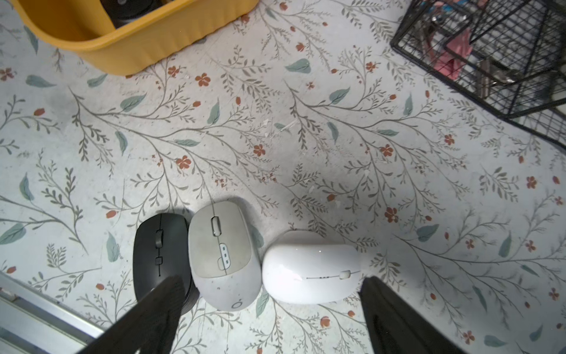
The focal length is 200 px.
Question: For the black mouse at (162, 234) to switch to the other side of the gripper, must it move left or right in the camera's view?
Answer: right

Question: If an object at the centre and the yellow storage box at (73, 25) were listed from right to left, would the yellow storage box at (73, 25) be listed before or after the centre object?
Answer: after

